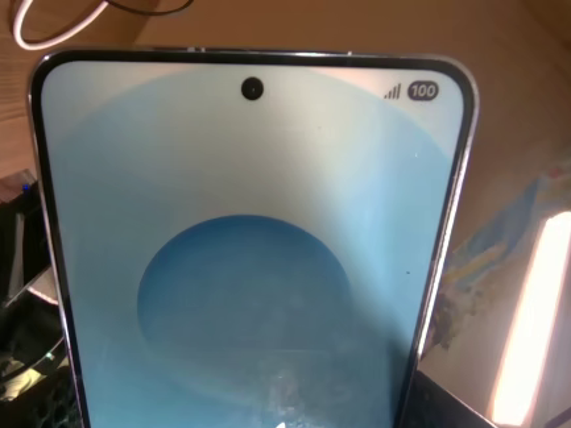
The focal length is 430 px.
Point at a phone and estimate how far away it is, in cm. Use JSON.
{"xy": [251, 170], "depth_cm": 7.2}
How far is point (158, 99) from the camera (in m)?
0.068
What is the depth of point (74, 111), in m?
0.069
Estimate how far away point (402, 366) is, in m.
0.085
